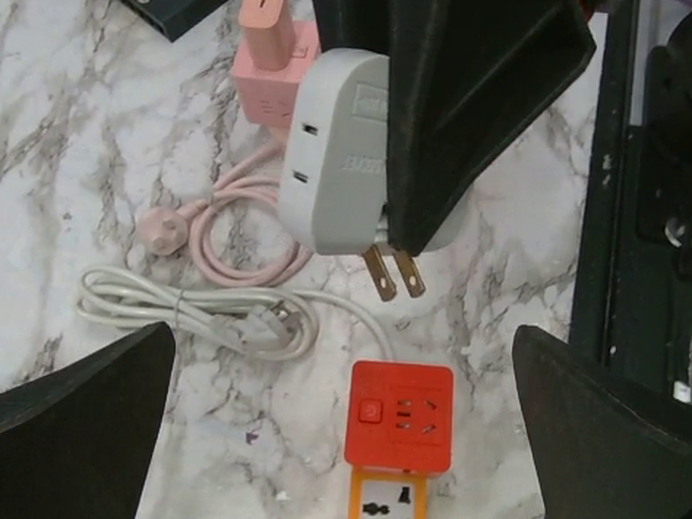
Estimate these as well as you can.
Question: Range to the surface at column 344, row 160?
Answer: about 0.149m

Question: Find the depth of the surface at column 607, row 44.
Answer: about 0.529m

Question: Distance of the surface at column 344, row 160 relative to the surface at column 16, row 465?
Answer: about 0.098m

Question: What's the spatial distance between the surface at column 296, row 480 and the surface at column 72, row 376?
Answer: about 0.318m

